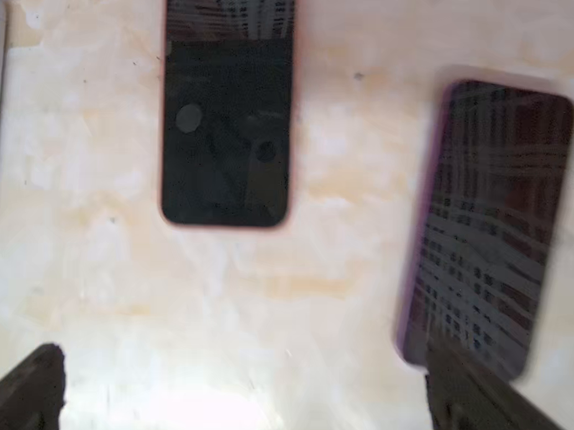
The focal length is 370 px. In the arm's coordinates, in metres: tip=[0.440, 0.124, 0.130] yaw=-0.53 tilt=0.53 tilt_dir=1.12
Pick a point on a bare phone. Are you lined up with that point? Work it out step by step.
Bare phone: pixel (502, 145)
Going straight down, the gripper lands at: (252, 270)
Gap right in the image ≈ 0.131 m
Gap up in the image ≈ 0.063 m
Image right, in the arm's axes = (cos(yaw), sin(yaw)) = (cos(-0.53), sin(-0.53)) = (0.863, -0.506)
Image up, in the arm's axes = (-sin(yaw), cos(yaw)) = (0.506, 0.863)
Move = gap right · image right + gap up · image up = 0.131 · (0.863, -0.506) + 0.063 · (0.506, 0.863) = (0.145, -0.012) m
New position = tip + move = (0.440, 0.124) + (0.145, -0.012) = (0.585, 0.112) m
Length of the move = √(0.145² + (-0.012)²) = 0.145 m
Lined up (within 0.02 m)? 0.145 ≥ 0.02, so no
